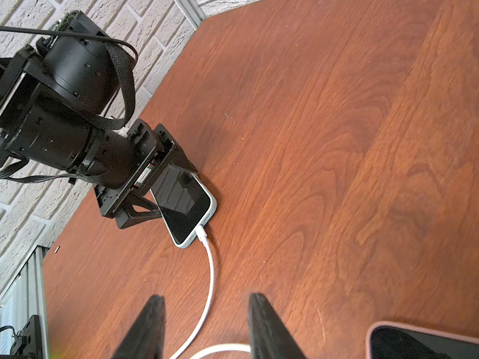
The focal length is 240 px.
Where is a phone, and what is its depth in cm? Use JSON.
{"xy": [186, 214], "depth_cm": 31.1}
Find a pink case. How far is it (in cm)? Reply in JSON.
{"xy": [431, 354], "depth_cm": 13.8}
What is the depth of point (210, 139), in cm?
37.9
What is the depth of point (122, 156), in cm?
25.1
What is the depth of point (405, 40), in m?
0.249
